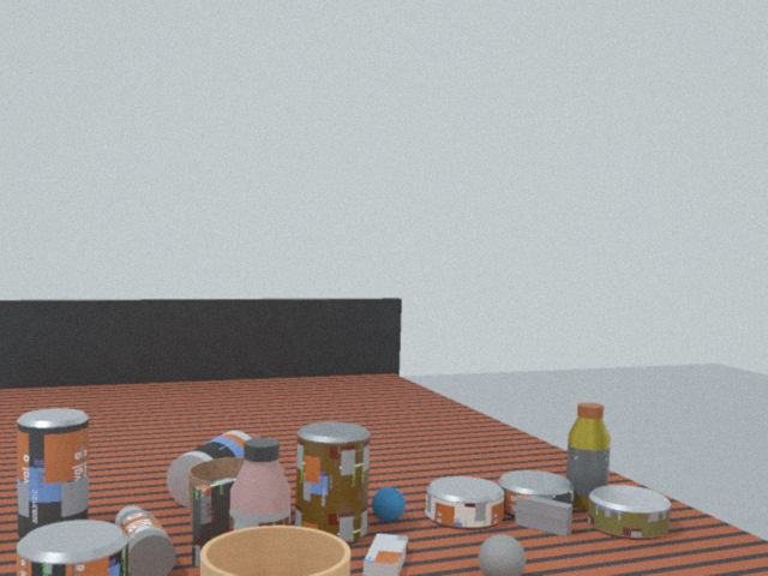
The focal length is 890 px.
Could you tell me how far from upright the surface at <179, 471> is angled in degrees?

0°.

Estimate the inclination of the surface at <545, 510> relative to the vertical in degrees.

1°.

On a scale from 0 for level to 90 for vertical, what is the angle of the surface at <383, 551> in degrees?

0°.

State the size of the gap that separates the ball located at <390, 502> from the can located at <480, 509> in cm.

2.5 centimeters.

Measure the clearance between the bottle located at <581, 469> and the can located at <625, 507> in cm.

1.7 centimeters.

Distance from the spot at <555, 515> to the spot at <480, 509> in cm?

7.8 centimeters.

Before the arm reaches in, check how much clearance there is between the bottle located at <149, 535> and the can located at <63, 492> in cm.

3.6 centimeters.

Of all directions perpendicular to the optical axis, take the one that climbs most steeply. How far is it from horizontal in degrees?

86°.

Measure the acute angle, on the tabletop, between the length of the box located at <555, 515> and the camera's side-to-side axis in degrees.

34°.

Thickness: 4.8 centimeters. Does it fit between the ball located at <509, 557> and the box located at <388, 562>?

Yes.

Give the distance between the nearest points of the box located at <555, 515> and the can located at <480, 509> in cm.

1.4 centimeters.

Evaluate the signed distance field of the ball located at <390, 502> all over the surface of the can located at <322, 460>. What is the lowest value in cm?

2.0 centimeters.

